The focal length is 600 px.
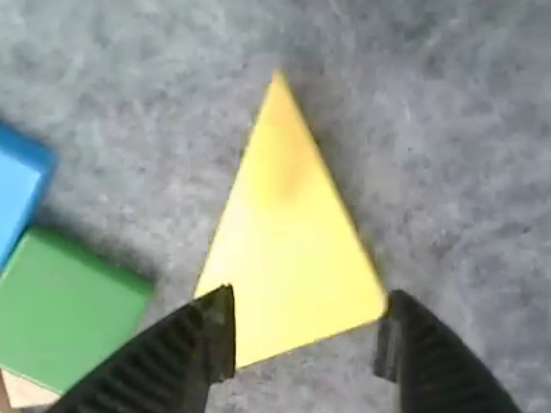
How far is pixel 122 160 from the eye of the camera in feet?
0.479

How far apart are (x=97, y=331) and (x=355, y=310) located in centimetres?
6.9

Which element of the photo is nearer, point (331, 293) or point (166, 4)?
point (166, 4)

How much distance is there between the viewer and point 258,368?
0.178 m

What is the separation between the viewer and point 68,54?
133 millimetres

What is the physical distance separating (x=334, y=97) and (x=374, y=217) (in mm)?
33

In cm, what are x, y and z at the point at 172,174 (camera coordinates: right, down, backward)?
(-2.5, -0.8, -14.7)

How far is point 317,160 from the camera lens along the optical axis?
0.470ft

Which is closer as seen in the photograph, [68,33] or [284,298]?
[68,33]

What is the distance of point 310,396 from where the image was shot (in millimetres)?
182

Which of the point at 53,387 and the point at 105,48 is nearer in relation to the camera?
the point at 105,48

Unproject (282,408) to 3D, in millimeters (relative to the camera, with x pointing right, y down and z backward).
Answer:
(2, 62, -185)

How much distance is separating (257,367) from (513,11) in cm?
11.5

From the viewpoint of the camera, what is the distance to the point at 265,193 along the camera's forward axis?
0.487 ft

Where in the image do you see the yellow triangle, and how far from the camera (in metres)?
[285, 230], 0.153 metres

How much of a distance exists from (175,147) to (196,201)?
15 mm

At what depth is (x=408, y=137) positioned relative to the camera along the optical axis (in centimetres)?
14.1

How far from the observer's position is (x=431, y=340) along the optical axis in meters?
0.109
